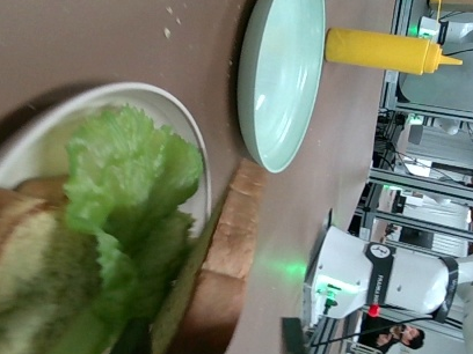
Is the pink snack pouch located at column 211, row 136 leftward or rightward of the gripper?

not in the image

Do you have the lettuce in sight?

yes

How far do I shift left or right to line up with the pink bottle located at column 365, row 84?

not in frame

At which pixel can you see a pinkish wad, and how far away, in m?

no pinkish wad in view

